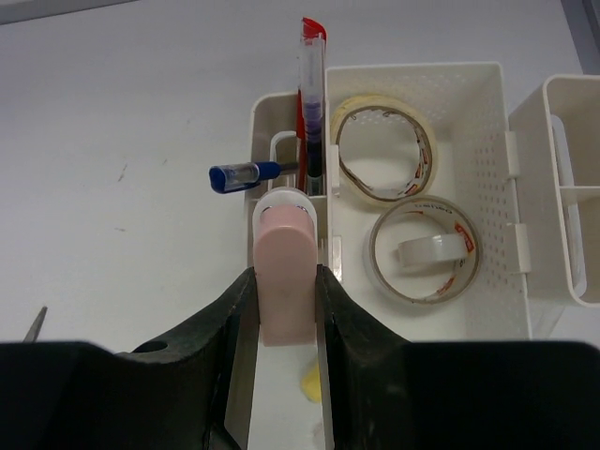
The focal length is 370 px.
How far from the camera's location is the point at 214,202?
34.1 cm

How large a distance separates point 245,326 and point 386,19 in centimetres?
36.7

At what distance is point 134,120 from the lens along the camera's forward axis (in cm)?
36.0

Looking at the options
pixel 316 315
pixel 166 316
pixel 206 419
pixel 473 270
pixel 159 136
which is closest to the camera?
pixel 206 419

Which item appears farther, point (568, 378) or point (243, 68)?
point (243, 68)

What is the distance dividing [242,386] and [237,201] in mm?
255

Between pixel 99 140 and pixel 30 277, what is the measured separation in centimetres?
14.3

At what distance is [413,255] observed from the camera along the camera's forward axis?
28.1 centimetres

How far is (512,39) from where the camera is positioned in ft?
1.166

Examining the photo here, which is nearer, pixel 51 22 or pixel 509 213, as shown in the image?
pixel 509 213

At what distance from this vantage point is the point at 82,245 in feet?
1.117

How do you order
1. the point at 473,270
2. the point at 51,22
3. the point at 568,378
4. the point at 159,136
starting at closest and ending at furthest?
the point at 568,378 → the point at 473,270 → the point at 159,136 → the point at 51,22

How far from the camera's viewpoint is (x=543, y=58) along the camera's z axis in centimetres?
35.0

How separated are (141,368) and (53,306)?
360 millimetres

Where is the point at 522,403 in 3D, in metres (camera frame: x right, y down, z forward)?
(0.018, 0.015, 0.030)

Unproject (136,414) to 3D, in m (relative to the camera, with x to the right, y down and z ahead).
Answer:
(-0.020, 0.023, 0.045)

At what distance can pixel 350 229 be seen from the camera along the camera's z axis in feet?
1.076

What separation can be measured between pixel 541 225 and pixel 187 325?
0.647ft

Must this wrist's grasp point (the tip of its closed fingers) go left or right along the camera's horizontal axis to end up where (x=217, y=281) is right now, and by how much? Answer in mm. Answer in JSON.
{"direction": "left", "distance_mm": 70}

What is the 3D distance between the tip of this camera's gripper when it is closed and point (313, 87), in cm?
9.8

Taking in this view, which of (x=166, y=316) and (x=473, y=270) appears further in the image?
(x=166, y=316)

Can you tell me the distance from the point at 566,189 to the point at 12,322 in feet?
1.438

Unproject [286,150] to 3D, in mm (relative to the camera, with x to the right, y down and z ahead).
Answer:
(-10, -50, 239)

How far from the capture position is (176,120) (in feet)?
1.173

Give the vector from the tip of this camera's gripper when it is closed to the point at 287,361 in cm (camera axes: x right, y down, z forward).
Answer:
(-0.7, 9.4, 16.5)

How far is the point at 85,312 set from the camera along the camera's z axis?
32.9 cm

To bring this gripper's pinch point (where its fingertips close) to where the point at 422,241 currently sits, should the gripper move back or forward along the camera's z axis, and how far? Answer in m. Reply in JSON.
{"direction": "forward", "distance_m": 0.129}
